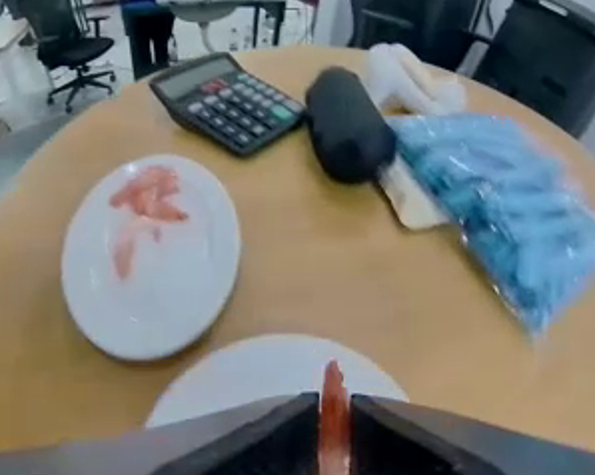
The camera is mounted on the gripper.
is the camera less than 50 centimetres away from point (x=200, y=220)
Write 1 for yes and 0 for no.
1
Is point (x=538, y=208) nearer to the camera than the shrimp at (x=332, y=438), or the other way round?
I'd say the shrimp at (x=332, y=438).
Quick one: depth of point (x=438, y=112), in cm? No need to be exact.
About 36 centimetres from the camera.
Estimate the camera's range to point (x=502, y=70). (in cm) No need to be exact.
Somewhere near 112 centimetres.
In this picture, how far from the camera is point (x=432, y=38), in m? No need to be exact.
Looks like 1.36 metres.
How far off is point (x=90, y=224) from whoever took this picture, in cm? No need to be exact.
21 centimetres from the camera.
